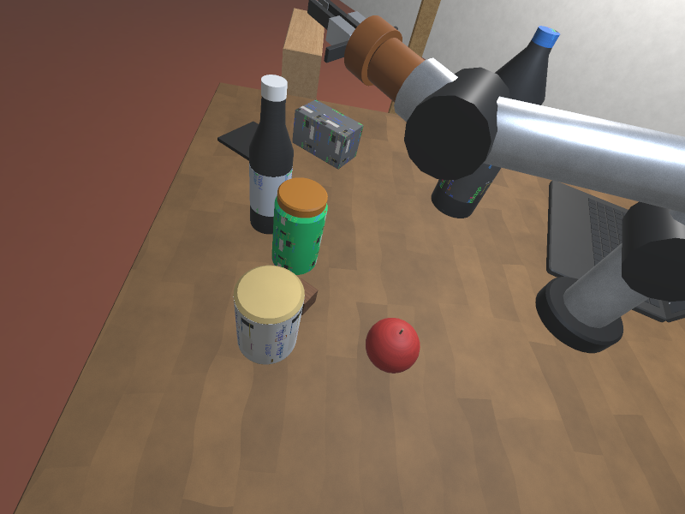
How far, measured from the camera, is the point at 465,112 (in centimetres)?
35.0

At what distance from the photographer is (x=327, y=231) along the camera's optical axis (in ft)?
1.953

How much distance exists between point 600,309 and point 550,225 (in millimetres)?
253

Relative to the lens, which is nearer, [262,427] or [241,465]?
[241,465]

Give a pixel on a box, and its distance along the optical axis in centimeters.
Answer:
[326,133], 67.2 centimeters

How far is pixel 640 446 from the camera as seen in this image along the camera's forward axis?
18.00 inches

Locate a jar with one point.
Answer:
(298, 224)

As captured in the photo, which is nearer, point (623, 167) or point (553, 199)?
point (623, 167)

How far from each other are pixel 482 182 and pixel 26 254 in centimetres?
154.7

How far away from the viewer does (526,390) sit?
47.8 centimetres

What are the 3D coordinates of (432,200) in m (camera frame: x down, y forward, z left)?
(-0.110, 0.697, -0.178)

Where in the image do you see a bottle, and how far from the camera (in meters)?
(269, 153), 0.457 meters

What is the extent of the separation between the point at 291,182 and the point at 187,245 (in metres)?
0.196

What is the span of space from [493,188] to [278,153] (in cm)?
51.7

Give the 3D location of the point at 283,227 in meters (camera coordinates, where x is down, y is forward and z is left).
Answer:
(-0.038, 0.451, 0.075)

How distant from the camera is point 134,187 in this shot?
1586mm

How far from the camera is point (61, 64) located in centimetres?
209.0

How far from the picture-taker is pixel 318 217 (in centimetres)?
44.7

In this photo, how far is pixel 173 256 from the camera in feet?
1.666

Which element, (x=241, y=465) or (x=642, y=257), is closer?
(x=241, y=465)

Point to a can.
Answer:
(268, 313)
